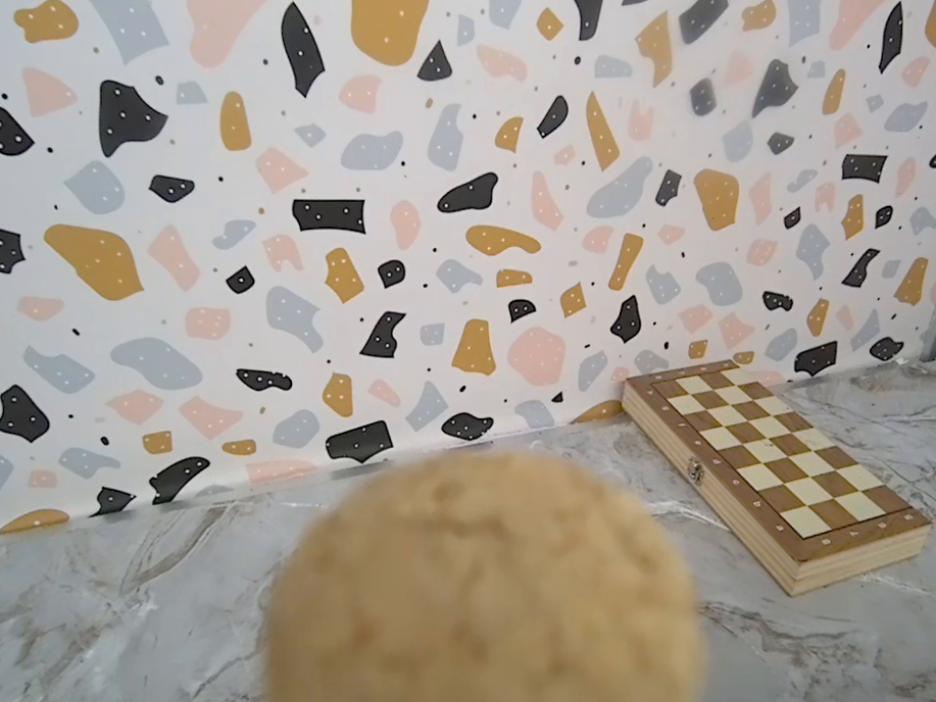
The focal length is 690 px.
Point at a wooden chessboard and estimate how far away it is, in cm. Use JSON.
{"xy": [820, 518], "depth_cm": 50.4}
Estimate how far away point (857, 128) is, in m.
0.63
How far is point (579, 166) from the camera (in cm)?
56.0
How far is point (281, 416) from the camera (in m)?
0.57
